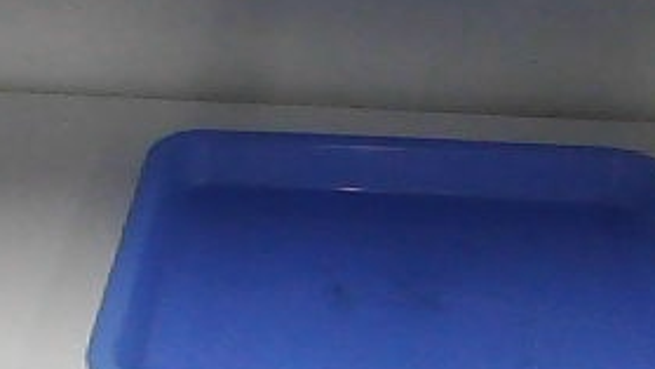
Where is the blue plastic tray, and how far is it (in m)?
(473, 283), 0.661 m
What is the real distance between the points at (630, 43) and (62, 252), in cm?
44.4
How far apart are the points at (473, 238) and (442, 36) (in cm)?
20.4
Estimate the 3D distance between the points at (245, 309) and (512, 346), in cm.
14.5
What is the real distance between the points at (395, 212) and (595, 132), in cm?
19.7
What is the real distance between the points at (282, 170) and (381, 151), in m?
0.065
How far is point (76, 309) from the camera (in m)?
0.643
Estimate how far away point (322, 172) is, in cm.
75.3
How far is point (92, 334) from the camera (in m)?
0.623
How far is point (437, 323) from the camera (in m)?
0.627
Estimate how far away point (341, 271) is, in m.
0.672
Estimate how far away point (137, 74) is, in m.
0.895
